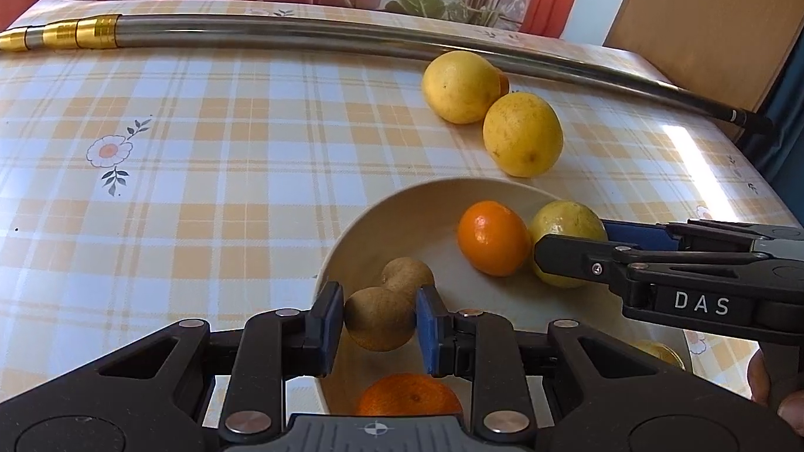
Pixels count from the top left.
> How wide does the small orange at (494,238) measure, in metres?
0.037 m
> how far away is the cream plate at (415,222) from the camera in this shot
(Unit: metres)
0.211 m
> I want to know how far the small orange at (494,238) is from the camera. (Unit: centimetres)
19.8 cm
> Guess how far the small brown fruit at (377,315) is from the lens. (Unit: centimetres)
12.9 cm
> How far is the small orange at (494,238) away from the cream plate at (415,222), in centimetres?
3.8 cm
